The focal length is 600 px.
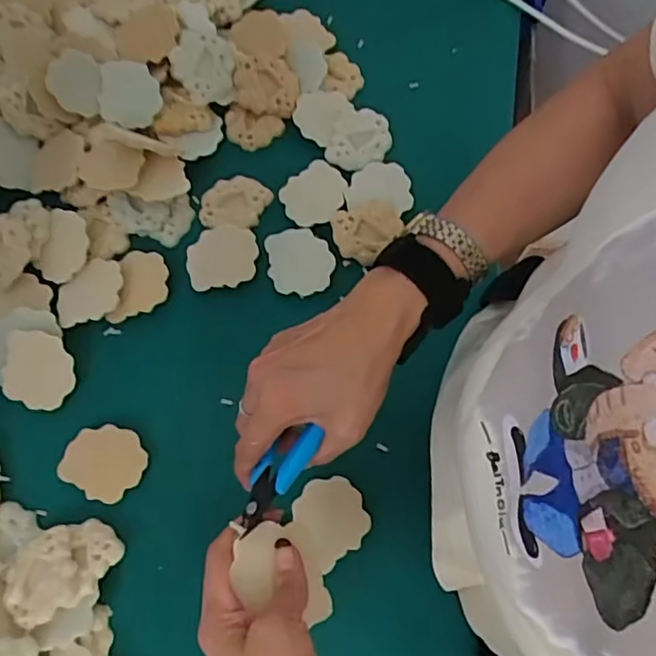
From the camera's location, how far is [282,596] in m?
0.322

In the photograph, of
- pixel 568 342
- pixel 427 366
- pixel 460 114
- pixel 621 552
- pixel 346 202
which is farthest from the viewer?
pixel 460 114

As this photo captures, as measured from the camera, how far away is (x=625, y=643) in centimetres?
17.6

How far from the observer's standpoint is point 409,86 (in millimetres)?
591

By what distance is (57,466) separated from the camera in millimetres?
475

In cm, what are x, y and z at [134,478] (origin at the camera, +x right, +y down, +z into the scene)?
(-15.2, 11.9, 46.8)

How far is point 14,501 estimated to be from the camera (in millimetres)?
471

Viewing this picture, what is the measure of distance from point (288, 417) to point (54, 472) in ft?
0.802

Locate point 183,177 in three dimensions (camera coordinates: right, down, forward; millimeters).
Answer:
(-127, -132, 525)

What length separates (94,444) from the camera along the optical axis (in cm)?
47.2

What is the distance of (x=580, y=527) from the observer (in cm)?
21.5

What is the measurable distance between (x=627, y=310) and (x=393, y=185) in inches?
14.89

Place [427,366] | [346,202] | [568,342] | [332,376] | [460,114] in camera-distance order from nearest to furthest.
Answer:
1. [568,342]
2. [332,376]
3. [427,366]
4. [346,202]
5. [460,114]

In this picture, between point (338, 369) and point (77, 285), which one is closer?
point (338, 369)

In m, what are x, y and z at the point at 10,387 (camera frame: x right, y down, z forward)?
(-0.259, 0.048, 0.486)

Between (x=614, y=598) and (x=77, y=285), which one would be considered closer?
(x=614, y=598)

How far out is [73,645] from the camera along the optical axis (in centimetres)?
42.1

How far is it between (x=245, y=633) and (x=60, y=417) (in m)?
0.265

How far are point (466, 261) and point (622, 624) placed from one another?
209 mm

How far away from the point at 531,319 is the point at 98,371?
1.228 ft

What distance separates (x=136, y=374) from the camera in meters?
0.497

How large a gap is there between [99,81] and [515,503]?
49.8cm

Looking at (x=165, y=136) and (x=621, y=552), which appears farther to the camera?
(x=165, y=136)
